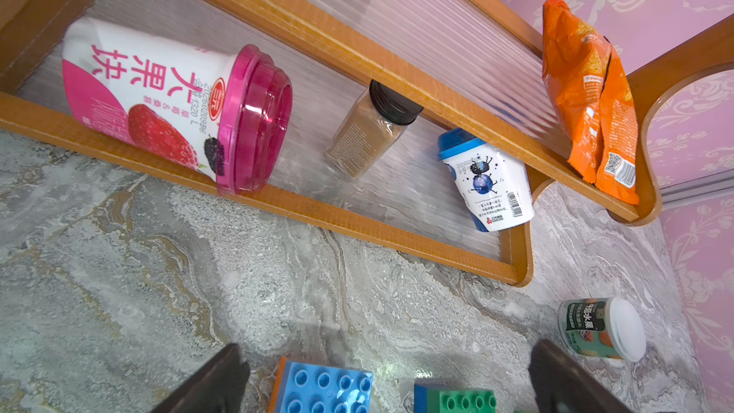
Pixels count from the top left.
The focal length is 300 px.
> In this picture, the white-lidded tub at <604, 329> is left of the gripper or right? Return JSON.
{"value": "right"}
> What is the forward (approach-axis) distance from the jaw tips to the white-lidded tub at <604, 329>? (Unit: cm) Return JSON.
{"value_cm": 18.2}
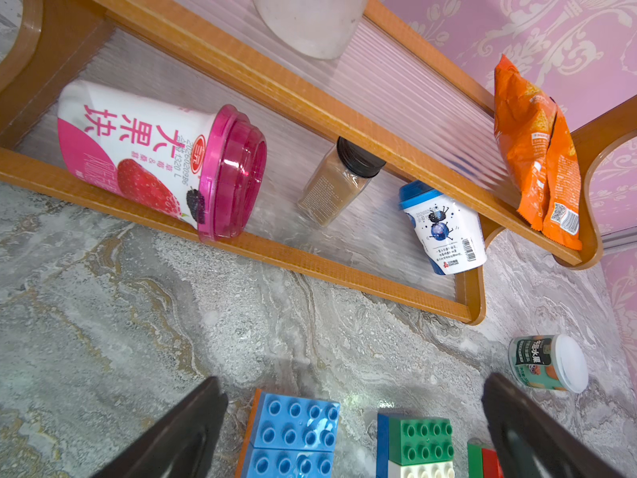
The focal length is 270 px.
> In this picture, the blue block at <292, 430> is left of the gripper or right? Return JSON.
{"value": "left"}
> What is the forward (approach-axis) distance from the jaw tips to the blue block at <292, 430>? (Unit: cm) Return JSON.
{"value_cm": 5.4}
